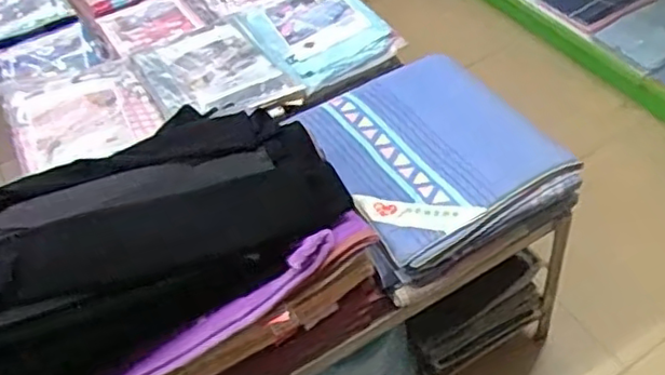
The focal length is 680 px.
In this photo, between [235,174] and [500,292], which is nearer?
[235,174]

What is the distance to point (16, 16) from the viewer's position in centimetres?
234.7

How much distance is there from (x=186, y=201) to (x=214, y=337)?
244mm

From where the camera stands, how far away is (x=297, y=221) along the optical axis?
125.1 centimetres

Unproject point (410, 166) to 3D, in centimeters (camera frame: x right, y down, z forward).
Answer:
(17.0, -4.4, 147.2)

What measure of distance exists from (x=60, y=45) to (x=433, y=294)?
1.45 metres

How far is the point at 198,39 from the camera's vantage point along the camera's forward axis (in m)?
1.91

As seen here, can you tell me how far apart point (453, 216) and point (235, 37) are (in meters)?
0.90

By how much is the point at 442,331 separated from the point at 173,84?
2.950 ft

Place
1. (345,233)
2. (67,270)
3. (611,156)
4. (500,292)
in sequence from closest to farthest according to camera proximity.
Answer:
(67,270), (345,233), (500,292), (611,156)

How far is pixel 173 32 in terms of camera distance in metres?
2.12

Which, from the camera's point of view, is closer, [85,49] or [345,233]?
[345,233]

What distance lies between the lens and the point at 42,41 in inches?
84.67

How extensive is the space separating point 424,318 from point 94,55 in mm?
1316

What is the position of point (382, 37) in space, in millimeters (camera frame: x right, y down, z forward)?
(135, -402, 1828)

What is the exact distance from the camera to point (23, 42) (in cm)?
218.3

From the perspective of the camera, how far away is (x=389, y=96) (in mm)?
1642

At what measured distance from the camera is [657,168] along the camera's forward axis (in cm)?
232.2

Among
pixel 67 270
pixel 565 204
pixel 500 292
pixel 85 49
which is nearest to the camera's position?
pixel 67 270

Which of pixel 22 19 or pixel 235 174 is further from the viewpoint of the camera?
pixel 22 19

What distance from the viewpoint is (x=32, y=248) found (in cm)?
111.0

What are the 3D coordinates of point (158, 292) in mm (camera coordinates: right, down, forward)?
(-285, 172, 1127)

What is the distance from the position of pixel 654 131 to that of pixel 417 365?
1.35 metres
